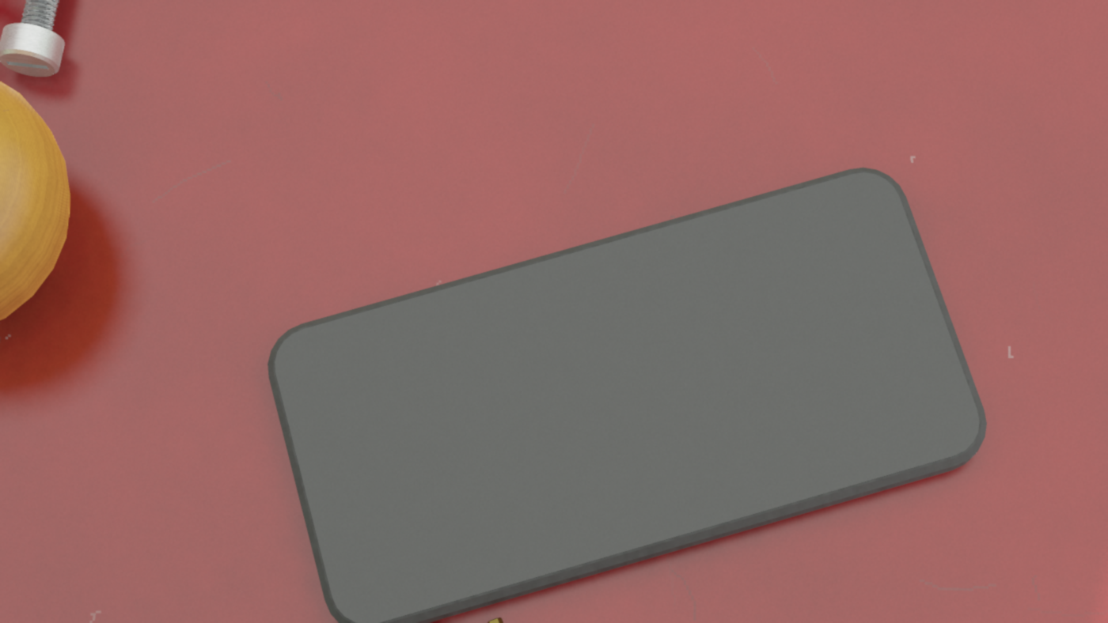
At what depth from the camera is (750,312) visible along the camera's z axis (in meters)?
0.461

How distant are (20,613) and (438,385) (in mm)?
110

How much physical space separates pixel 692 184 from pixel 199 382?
12.9 centimetres

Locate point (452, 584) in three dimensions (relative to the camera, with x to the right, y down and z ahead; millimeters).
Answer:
(-23, 62, 444)

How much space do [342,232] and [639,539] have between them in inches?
4.18

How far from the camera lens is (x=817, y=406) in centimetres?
45.4

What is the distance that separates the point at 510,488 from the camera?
0.450 metres

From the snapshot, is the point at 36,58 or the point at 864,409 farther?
the point at 36,58

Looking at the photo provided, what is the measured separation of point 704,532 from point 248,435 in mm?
111

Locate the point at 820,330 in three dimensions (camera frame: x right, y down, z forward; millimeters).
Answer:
(62, 5, 459)

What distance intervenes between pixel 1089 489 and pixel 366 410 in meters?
0.169

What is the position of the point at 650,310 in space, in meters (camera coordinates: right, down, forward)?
(0.023, 0.000, 0.462)

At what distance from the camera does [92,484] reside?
46.2cm

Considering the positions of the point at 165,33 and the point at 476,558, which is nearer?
the point at 476,558

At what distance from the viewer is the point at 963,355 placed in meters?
0.458

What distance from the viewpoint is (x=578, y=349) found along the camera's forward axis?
0.460m

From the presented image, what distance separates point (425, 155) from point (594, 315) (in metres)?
0.062

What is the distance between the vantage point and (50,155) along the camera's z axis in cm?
44.8

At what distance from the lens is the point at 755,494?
44.8 cm

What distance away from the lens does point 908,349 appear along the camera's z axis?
0.457m
